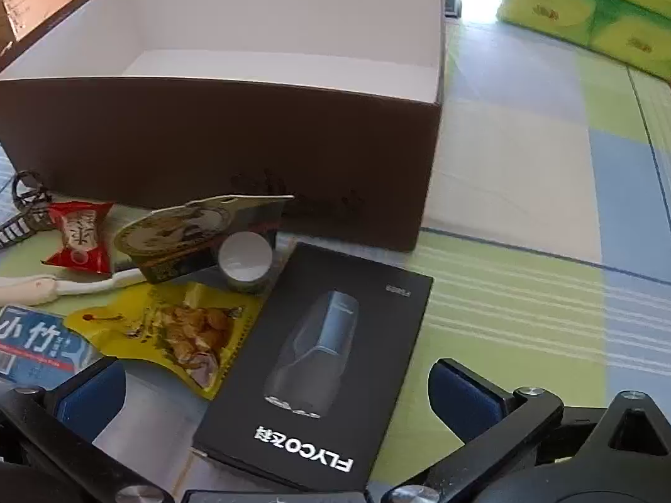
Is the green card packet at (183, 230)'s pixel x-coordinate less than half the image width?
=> yes
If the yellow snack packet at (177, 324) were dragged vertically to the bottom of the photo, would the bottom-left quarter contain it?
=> yes
